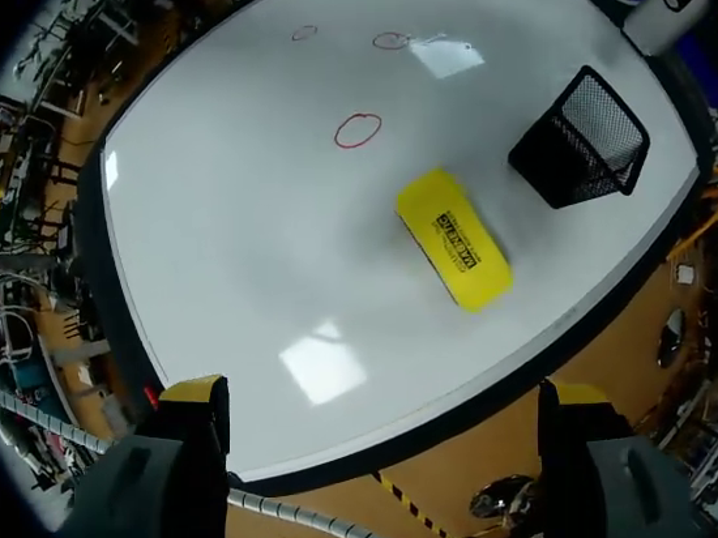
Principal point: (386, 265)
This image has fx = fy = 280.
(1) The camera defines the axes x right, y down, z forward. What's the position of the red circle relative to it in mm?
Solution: (-23, -120, 230)
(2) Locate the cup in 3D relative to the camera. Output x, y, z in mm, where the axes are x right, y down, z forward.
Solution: (122, -78, 128)
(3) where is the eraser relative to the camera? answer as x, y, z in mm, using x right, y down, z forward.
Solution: (51, -3, 202)
